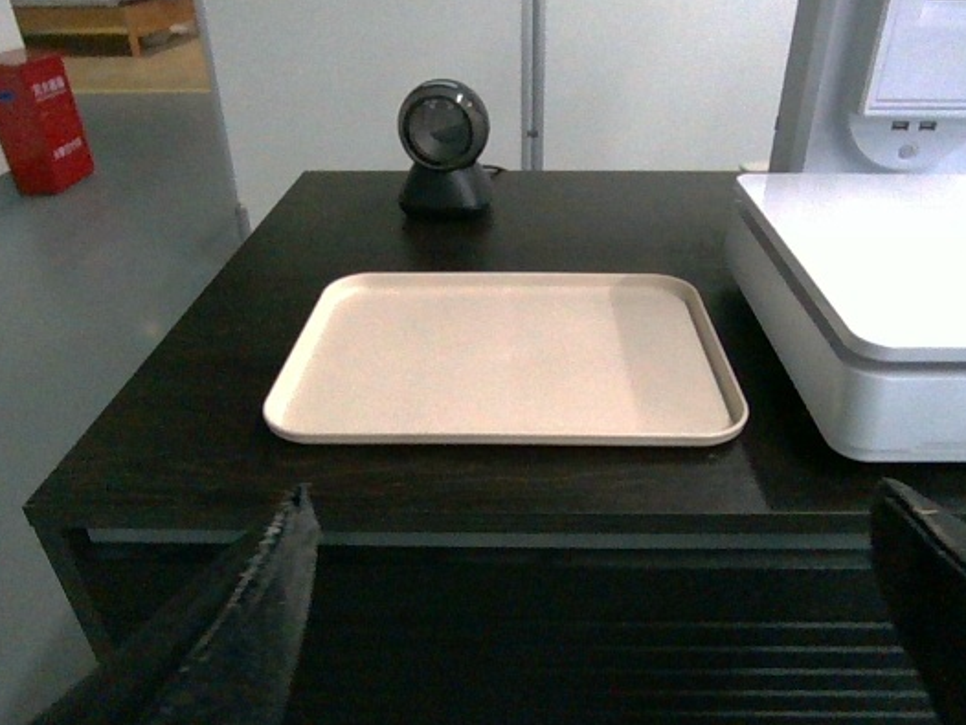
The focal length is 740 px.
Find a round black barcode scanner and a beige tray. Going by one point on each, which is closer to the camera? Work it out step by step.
Round black barcode scanner: pixel (441, 114), depth: about 73.3 cm
Beige tray: pixel (404, 356), depth: about 53.7 cm
Depths: 53.7 < 73.3
Closer to the camera: beige tray
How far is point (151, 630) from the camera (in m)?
0.07
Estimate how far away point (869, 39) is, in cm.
61.1
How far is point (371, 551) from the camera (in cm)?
41.7
